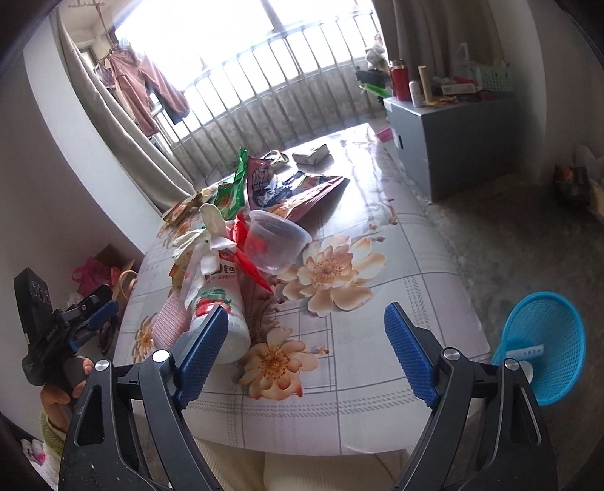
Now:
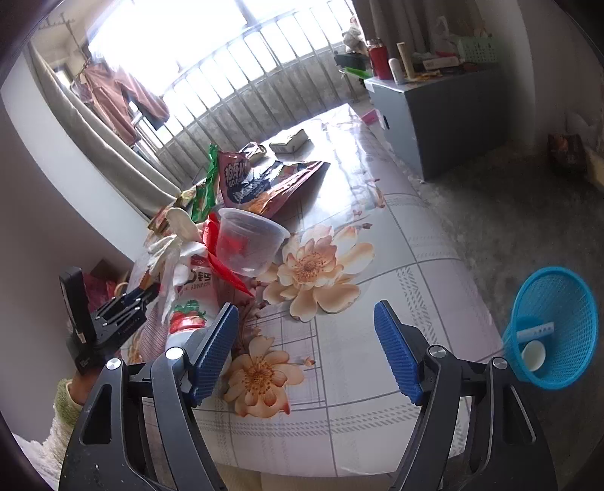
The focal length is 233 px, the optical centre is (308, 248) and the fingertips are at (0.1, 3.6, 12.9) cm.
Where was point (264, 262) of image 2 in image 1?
[286, 263]
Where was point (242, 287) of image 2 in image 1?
[264, 283]
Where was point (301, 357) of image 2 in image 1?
[316, 347]
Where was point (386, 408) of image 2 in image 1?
[388, 392]
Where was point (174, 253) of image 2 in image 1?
[200, 246]
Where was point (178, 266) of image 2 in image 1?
[205, 257]
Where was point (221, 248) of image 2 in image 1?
[249, 245]
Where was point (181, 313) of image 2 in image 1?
[208, 299]
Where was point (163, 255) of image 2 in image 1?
[189, 246]
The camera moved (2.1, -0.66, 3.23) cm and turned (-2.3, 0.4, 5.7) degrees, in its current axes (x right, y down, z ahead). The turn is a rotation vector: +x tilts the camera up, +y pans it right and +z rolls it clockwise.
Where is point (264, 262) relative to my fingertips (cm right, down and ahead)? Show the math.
In image 1: (286, 263)
Lens distortion: small
Without the rotation = (286, 263) rotated by (2.3, -0.4, -5.7) degrees = (286, 256)
Shift in x = 286 - 264 = 22 px
Pixels from centre = 286 - 308 = -22 px
Depth = (focal length · move right - pixels from centre · move ahead) / shift = (233 · 2.1 - (-22) · 3.23) / 22 = (489.3 - (-71.06)) / 22 = 560.36 / 22 = 25.5 cm
Right of the camera = (x - centre x) · depth / focal length = (264 - 308) · 25.5 / 233 = -4.8 cm
Down from the camera = (y - centre y) · depth / focal length = (262 - 248) · 25.5 / 233 = 1.5 cm
From the fingertips = (right, down, depth) - fingertips = (-4.8, 1.5, 25.5) - (0.1, 3.6, 12.9) = (-4.9, -2.1, 12.6) cm
Would the fingertips close on that exact spot? no
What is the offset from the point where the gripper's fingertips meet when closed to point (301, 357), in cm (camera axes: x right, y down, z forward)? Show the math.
In image 1: (316, 347)
Lens distortion: too large to triangulate
Depth ≈ 18.1 cm
Right of the camera ≈ -0.6 cm
Down from the camera ≈ 9.2 cm
From the fingertips = (right, down, depth) - fingertips = (-0.6, 9.2, 18.1) - (0.1, 3.6, 12.9) = (-0.7, 5.6, 5.2) cm
Would the fingertips close on that exact spot? no
